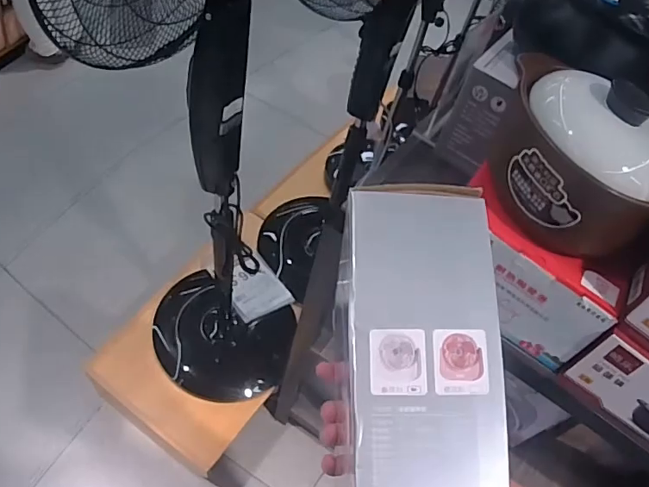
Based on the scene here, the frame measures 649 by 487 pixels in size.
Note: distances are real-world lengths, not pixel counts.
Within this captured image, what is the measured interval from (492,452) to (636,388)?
461 mm

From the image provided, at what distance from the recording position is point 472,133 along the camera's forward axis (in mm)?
761

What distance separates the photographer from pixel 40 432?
118.6 cm

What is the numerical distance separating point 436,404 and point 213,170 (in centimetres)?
65.3

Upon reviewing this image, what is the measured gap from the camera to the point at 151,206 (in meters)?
1.839

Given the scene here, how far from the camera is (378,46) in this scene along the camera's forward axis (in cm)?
94.6

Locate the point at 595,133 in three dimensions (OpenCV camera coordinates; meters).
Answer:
(0.288, -0.128, 0.513)

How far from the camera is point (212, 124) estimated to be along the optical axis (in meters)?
0.728

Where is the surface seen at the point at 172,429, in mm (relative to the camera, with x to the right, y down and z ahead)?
(-355, 420, 1132)

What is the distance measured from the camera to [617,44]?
630 millimetres

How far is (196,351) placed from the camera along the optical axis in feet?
4.580

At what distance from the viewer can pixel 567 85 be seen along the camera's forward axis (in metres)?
0.548

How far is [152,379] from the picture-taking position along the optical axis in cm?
119.6

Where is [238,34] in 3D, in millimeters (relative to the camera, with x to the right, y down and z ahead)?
(-109, -268, 633)
